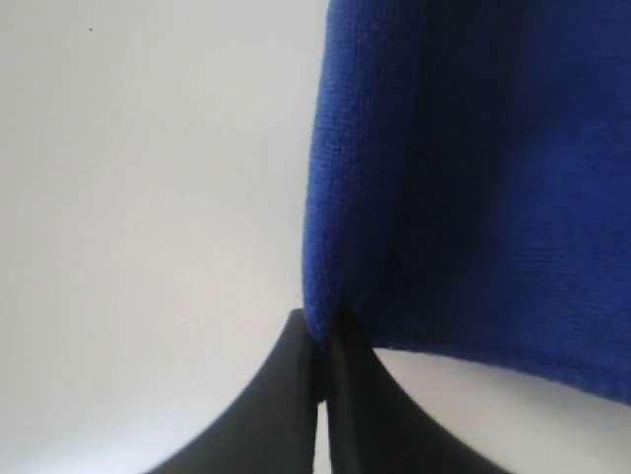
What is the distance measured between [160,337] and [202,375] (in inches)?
1.11

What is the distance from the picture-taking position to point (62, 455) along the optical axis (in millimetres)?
246

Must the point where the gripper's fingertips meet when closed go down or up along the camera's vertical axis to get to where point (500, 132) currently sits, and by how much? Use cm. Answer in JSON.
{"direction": "up", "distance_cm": 5.6}

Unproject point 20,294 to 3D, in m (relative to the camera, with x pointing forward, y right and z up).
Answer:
(0.271, -0.163, -0.044)

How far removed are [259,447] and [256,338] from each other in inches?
4.82

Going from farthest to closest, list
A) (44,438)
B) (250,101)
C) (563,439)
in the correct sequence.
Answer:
(44,438), (250,101), (563,439)

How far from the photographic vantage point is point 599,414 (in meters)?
0.13

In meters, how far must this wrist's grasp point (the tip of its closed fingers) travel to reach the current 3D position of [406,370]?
0.05

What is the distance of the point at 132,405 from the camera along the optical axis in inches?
8.68

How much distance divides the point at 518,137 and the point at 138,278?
0.552 feet

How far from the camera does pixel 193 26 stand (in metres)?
0.21

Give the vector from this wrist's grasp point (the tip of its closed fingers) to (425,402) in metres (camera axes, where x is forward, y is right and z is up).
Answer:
(0.033, 0.033, -0.027)

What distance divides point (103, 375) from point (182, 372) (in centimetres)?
5.3

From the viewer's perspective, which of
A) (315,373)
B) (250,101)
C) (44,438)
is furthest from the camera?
(44,438)

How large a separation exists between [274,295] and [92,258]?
11.1cm

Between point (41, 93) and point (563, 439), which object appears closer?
point (563, 439)

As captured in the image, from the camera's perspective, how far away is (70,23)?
255 mm

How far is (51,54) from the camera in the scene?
0.26 metres

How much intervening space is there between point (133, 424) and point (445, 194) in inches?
6.76

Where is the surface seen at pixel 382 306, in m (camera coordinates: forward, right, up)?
(0.154, 0.022, -0.029)

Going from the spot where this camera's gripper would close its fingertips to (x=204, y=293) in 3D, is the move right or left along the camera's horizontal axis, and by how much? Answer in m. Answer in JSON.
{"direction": "left", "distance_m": 0.047}

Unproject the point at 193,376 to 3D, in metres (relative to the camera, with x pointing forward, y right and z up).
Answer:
(0.202, -0.050, -0.067)

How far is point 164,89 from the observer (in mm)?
216

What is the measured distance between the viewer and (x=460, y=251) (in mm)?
149

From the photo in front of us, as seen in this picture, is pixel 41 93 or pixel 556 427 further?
pixel 41 93

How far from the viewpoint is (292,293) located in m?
0.18

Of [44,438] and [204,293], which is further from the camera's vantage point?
[44,438]
